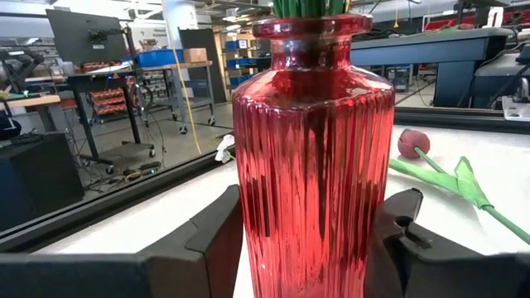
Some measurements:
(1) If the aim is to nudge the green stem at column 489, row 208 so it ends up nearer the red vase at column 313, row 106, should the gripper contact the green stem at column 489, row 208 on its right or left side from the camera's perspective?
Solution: Right.
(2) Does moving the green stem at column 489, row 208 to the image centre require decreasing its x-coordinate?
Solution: Yes.
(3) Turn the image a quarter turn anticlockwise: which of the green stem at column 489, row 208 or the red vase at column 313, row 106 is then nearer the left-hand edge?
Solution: The red vase.
